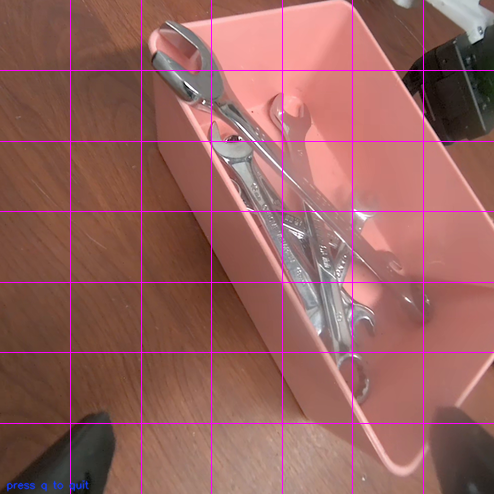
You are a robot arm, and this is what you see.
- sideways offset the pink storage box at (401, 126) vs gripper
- Probably 0.089 metres to the right.
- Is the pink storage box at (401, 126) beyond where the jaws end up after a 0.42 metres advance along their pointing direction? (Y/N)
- N.
